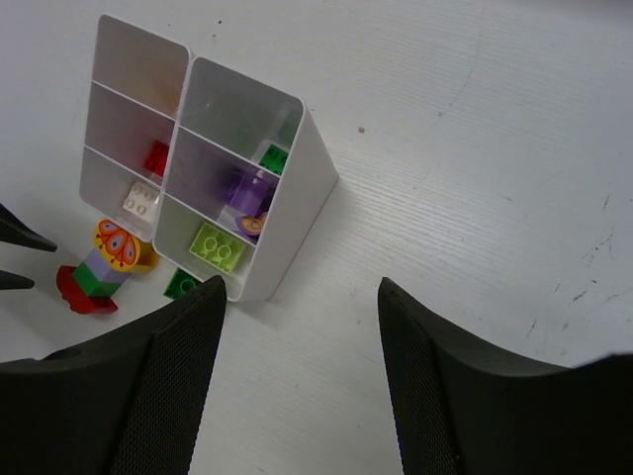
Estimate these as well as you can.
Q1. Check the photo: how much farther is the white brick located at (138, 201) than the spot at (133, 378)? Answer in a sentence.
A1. I'd say 12.5 in.

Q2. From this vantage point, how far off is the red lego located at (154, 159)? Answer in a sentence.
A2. It's 15.5 in away.

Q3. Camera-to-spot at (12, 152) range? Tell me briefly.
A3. 18.7 in, roughly.

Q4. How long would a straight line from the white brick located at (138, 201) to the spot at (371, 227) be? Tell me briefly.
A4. ~9.3 in

